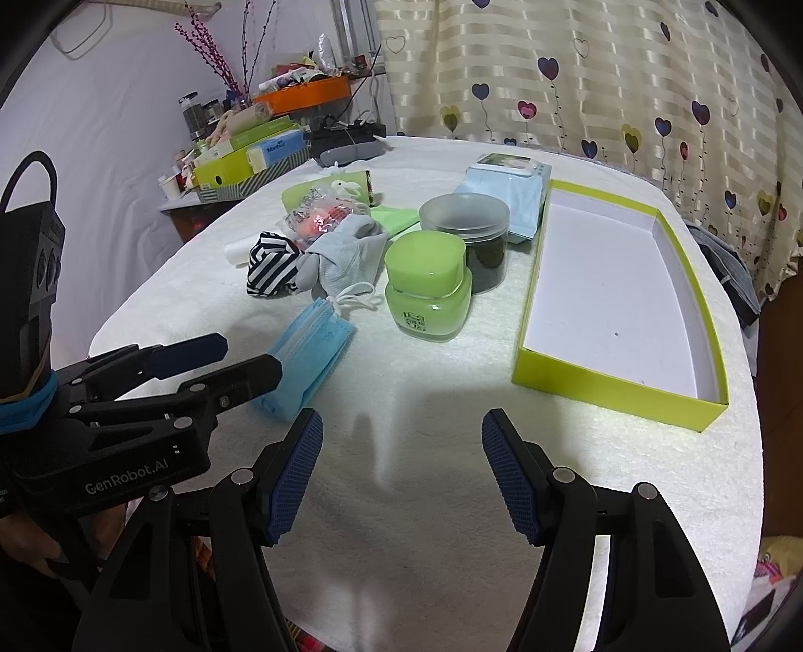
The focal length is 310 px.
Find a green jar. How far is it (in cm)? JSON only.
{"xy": [429, 291], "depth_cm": 17.7}
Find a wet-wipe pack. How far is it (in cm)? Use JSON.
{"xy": [502, 190], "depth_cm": 24.4}
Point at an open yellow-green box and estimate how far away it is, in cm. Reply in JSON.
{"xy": [617, 296], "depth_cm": 21.2}
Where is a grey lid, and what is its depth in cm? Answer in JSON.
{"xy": [465, 215], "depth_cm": 21.7}
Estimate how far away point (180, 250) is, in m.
0.41
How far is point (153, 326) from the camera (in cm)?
28.0
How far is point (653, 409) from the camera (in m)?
0.13
